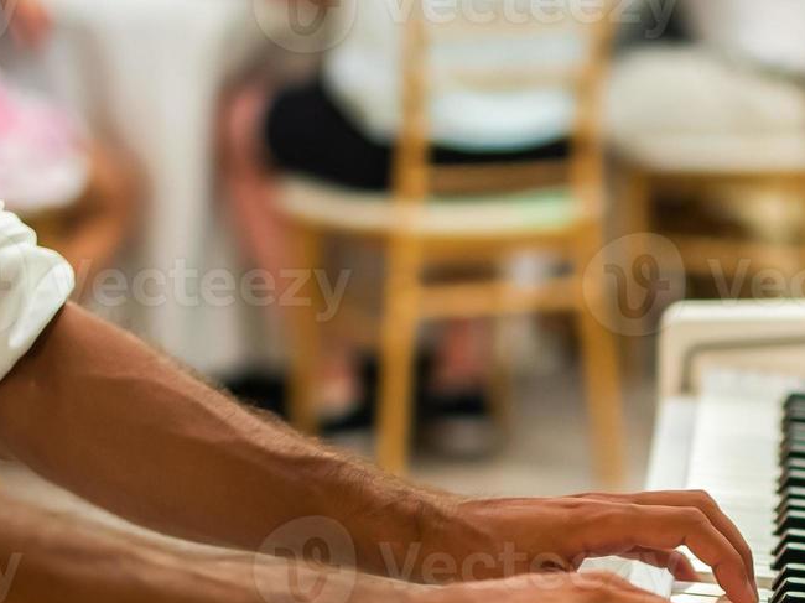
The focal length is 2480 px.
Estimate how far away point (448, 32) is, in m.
3.25
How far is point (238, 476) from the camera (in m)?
1.71
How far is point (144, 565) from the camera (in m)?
1.39
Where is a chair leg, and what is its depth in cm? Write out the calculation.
Position in the image: (601, 380)
Endpoints: (588, 235), (614, 487)
Size in pixels = sqrt((614 - 588)^2 + (487 - 235)^2) = 253 px
Physical size: about 37.0 cm
Distance from the camera = focal length * physical size / size in pixels = 2480 * 37.0 / 253 = 362.7 cm
